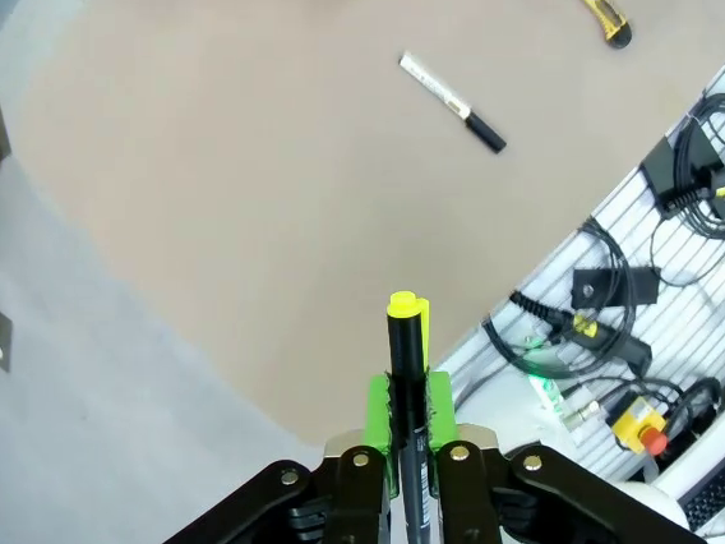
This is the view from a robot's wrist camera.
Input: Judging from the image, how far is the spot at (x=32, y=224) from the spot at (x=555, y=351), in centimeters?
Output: 170.3
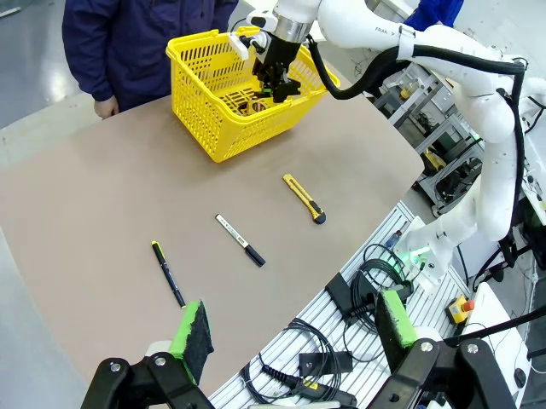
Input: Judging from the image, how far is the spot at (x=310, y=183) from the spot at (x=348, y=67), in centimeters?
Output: 312.0
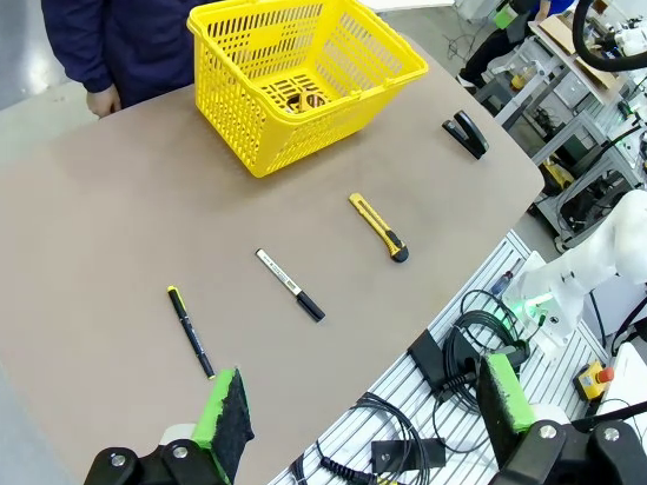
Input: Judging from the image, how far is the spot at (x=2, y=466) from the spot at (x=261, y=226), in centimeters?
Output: 112.9
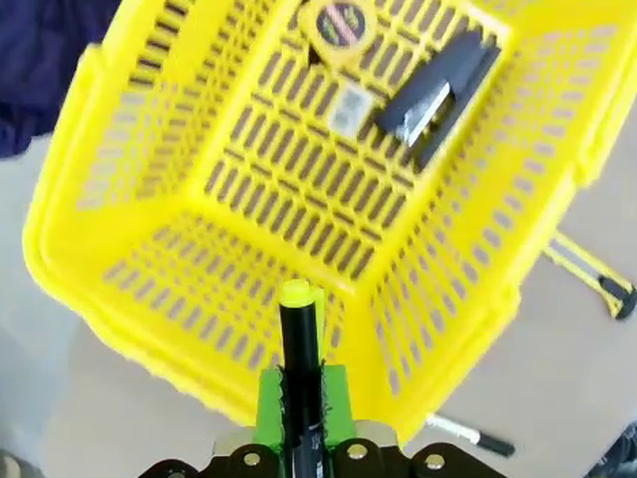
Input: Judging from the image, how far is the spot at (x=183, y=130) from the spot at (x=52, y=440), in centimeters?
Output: 45.5
